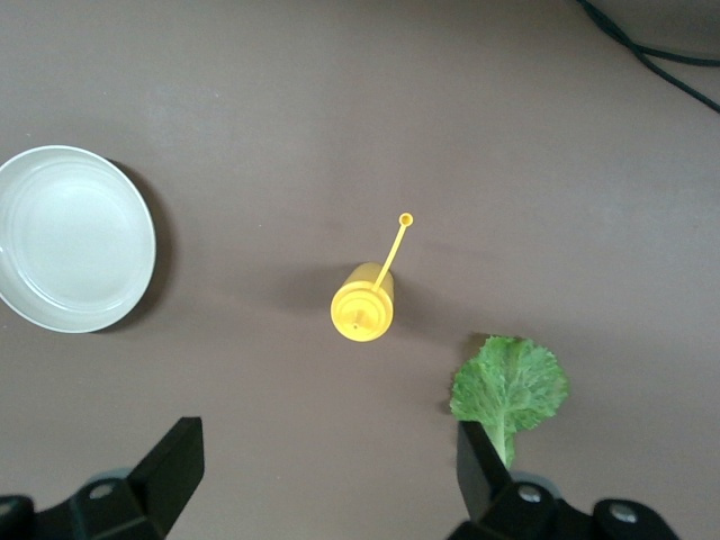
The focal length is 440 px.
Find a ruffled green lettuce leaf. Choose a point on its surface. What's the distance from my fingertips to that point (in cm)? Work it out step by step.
Where the fingertips would meet: at (334, 430), depth ≈ 16.4 cm
Ruffled green lettuce leaf: at (507, 384), depth ≈ 45.5 cm
Ahead = object depth - fingertip depth = 45.5 - 16.4 = 29.1 cm
Right of the fingertips ≈ 16.3 cm
Down from the fingertips ≈ 5.8 cm
Total distance = √(ahead² + right² + down²) = √(29.1² + 16.3² + 5.8²) = 33.9 cm
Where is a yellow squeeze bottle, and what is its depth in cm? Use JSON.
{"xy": [361, 304], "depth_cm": 31.8}
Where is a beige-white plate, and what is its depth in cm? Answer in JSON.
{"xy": [73, 240], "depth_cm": 47.9}
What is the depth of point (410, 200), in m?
0.456
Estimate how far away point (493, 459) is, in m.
0.121
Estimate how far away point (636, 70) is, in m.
0.424
